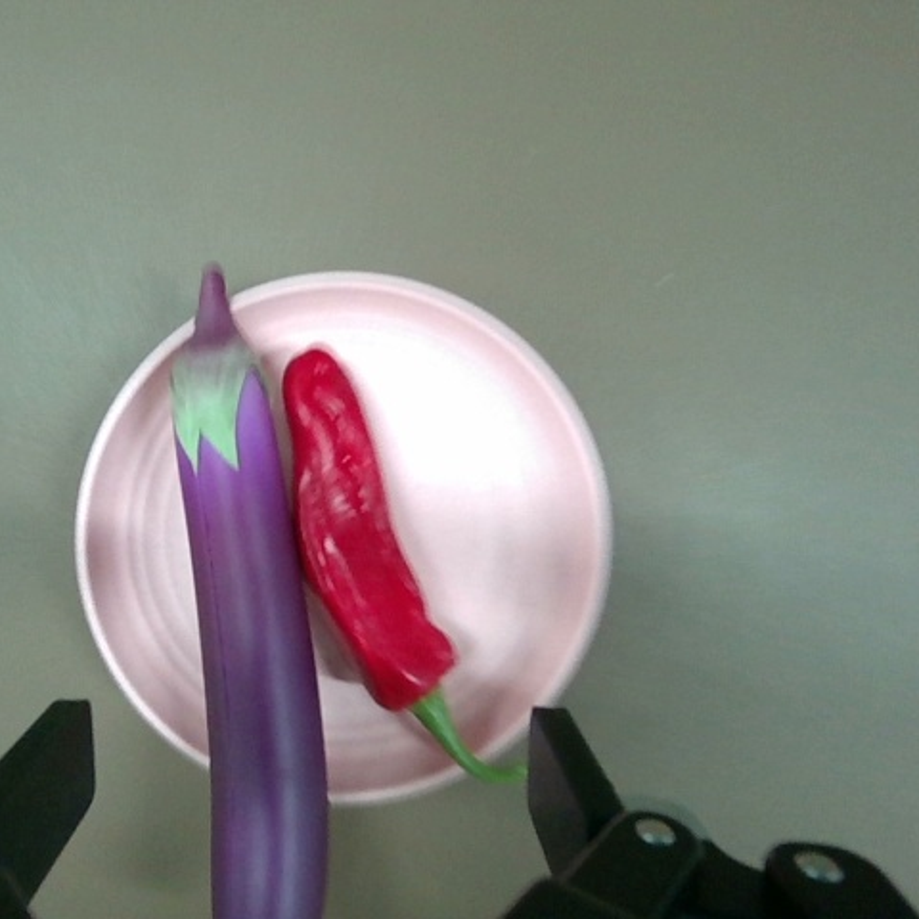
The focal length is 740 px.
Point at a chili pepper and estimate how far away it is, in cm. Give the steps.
Position in the image: (355, 560)
Endpoints: (283, 375), (452, 757)
Span in the image = sqrt((452 - 283)^2 + (757 - 375)^2) = 418 px
True span: about 15.8 cm
Depth = focal length * true span / span in the image = 740 * 15.8 / 418 = 28.0 cm
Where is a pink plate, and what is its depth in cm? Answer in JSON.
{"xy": [491, 460], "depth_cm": 29.7}
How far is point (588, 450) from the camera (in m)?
0.281
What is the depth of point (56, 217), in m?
0.293
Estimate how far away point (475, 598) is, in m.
0.300
